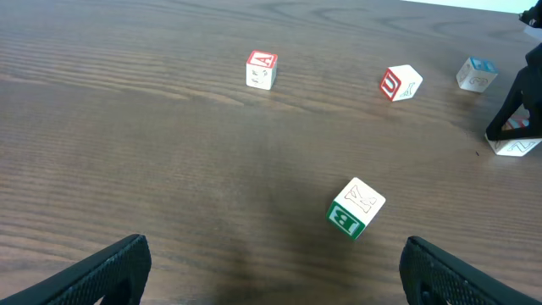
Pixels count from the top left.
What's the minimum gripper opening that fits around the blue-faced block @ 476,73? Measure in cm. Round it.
4 centimeters.
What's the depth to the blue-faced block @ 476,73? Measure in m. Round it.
0.34 meters.
